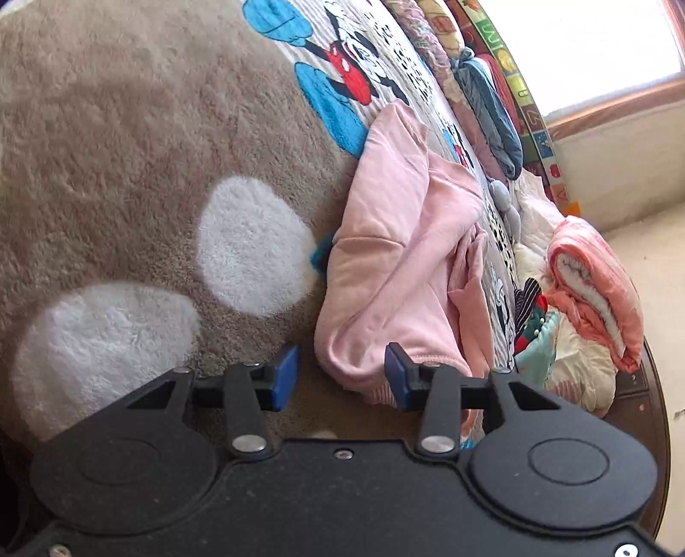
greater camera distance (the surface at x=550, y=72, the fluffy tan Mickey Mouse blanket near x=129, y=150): surface at x=550, y=72
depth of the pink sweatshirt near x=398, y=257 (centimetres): 18.0
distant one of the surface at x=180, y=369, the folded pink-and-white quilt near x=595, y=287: folded pink-and-white quilt near x=595, y=287
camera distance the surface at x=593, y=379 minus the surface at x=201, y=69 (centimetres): 61.8
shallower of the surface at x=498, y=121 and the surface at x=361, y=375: surface at x=361, y=375
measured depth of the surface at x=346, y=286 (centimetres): 16.0
